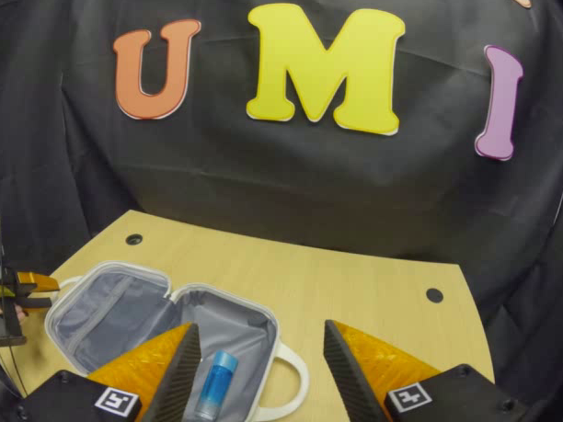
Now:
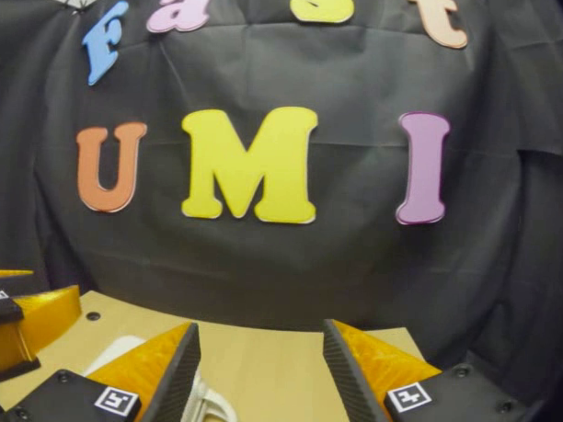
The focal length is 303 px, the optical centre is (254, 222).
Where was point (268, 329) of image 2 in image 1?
[329, 248]
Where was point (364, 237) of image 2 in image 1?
[444, 160]
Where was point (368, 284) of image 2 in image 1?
[439, 208]
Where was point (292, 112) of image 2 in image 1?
[378, 15]
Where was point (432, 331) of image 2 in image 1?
[483, 272]
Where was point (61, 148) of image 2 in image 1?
[94, 60]
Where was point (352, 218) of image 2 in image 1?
[435, 137]
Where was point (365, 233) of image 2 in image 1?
[446, 156]
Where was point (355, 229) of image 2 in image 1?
[437, 149]
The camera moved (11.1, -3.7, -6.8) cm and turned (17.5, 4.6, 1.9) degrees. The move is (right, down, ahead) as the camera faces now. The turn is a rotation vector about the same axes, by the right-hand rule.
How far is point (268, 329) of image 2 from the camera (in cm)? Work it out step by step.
In image 1: (329, 248)
Lens distortion: too large to triangulate
Depth by eye ≈ 84.6 cm
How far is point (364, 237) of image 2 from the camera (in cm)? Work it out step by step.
In image 1: (444, 160)
Lens distortion: too large to triangulate
Depth by eye ≈ 69.7 cm
